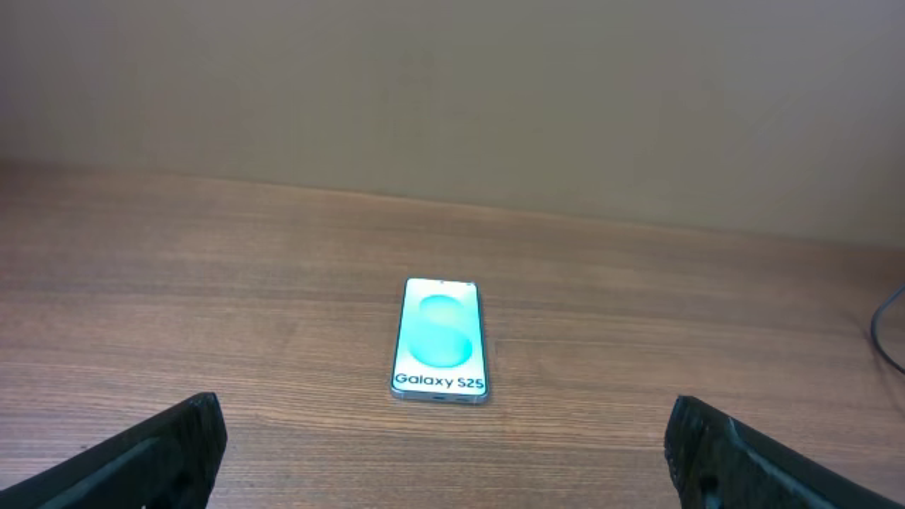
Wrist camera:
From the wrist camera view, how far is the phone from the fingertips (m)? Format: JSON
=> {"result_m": 0.260}
